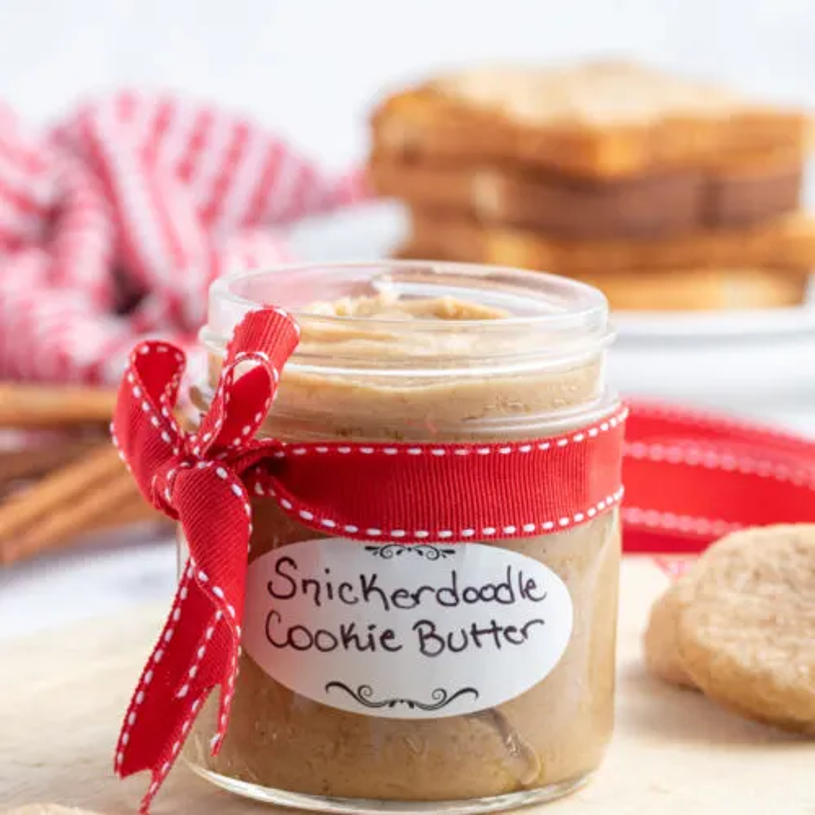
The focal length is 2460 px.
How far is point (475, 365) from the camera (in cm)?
40.5
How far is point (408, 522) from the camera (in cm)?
40.5
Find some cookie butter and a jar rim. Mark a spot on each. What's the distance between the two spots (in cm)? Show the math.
Cookie butter: at (432, 396), depth ≈ 40.3 cm
Jar rim: at (497, 341), depth ≈ 40.9 cm
Difference across the image ≈ 1.4 cm
Depth difference = 40.9 - 40.3 = 0.6 cm
Distance = √(difference across the image² + depth difference²) = √(1.4² + 0.6²) = 1.5 cm
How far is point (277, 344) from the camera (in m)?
0.398
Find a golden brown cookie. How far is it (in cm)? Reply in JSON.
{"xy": [665, 641], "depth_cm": 48.1}
